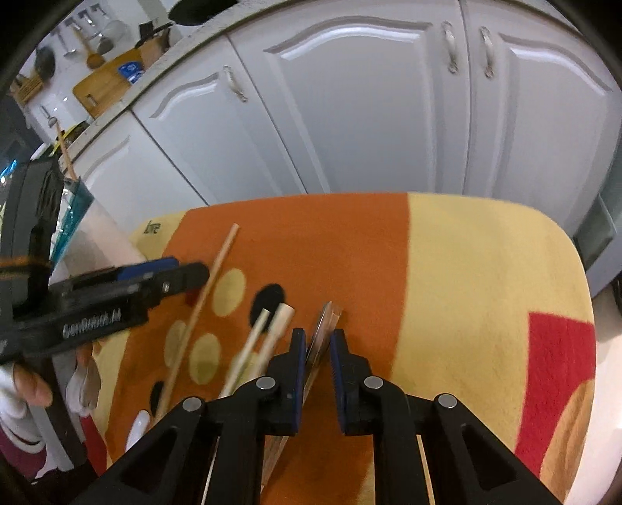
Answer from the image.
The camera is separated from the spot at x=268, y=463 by 10.5 cm.
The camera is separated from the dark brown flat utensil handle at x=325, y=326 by 13.2 cm.
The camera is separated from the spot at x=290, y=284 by 16.6 cm.
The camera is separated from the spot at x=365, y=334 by 13.3 cm.
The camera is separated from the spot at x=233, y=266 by 19.5 cm.
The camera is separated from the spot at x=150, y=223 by 30.9 cm.
